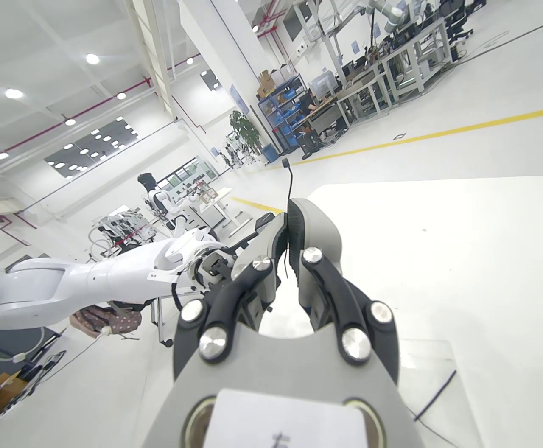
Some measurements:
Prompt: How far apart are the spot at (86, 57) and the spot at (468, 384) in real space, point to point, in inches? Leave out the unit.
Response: 288.3

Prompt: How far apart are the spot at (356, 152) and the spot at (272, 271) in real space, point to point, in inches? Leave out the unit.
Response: 116.9

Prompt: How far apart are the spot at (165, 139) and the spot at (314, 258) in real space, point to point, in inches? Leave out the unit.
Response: 294.5

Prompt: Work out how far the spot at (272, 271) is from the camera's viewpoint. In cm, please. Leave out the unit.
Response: 8.6

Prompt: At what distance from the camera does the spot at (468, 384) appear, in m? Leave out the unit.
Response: 0.214

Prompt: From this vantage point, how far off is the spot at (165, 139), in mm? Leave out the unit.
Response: 6031

